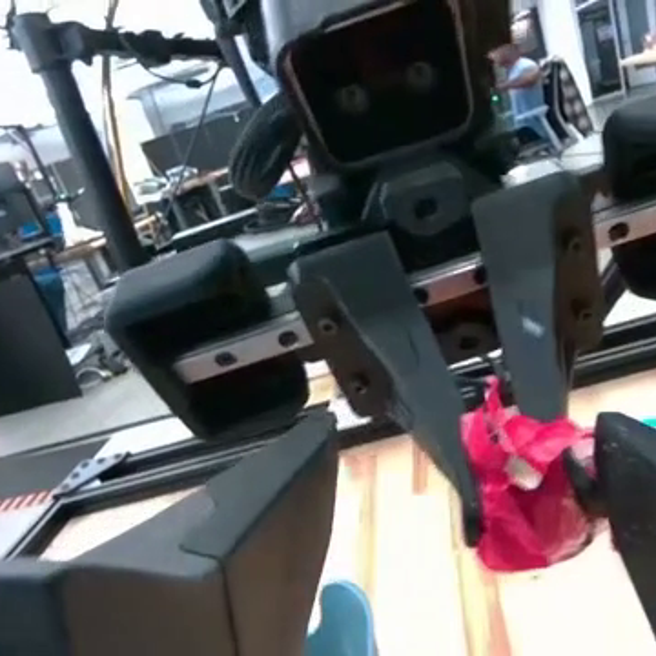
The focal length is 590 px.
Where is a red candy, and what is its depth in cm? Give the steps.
Pixel: (529, 492)
Edge pixels: (476, 477), (594, 467)
Apparent span = sqrt((594 - 476)^2 + (477 - 467)^2) = 118 px
Real span ≈ 2.2 cm
Distance = focal length * real span / apparent span = 590 * 2.2 / 118 = 11.0 cm
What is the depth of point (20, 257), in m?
3.705
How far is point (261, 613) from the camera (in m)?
0.069
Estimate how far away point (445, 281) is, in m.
0.167
